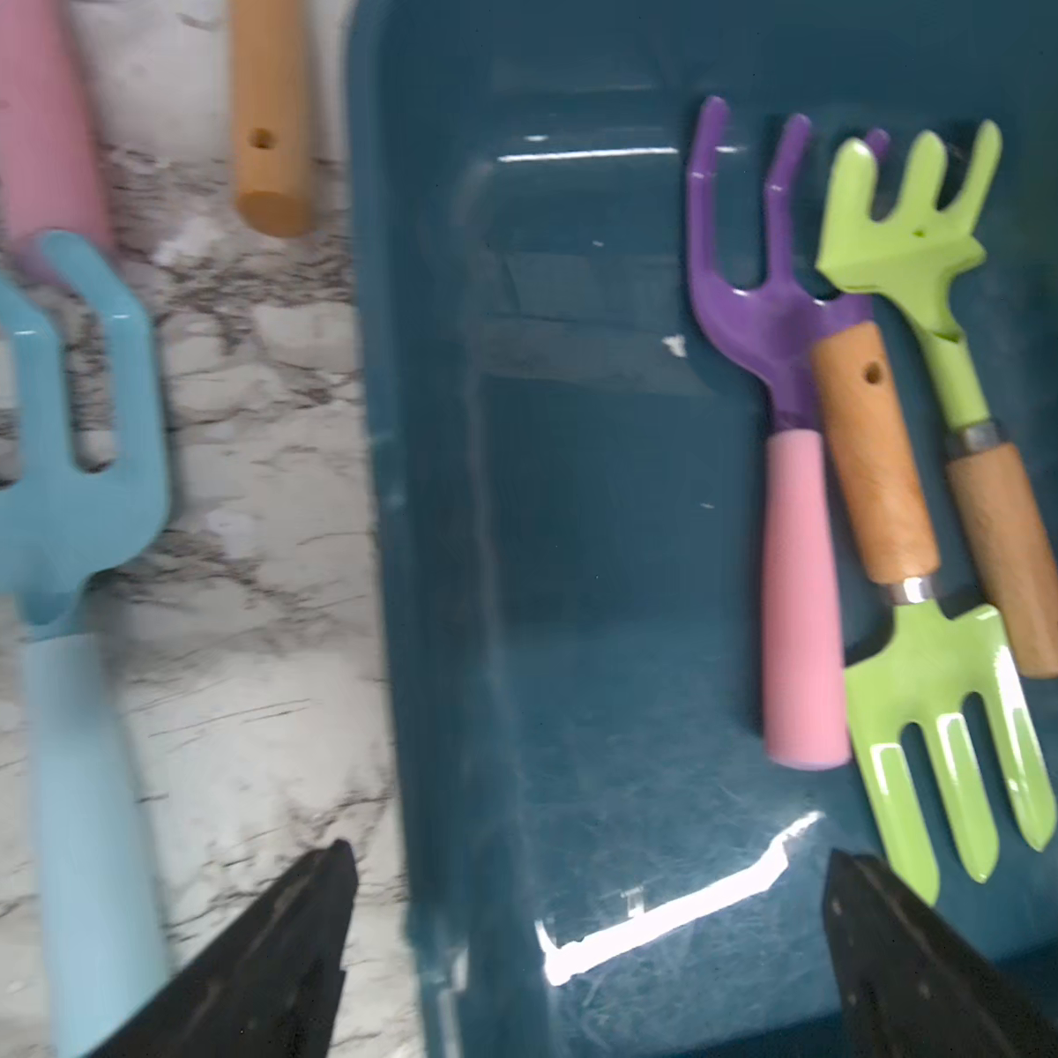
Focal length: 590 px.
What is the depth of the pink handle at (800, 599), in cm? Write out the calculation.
True size ≈ 2.4 cm
Edge pixels: (762, 603), (838, 597)
Size in the image = √((838 − 762)² + (603 − 597)²) = 76 px
Distance from the camera = focal length × true size ÷ size in the image = 590 × 2.4 ÷ 76 = 18.6 cm
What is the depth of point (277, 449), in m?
0.194
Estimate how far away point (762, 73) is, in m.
0.198
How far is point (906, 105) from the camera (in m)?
0.215
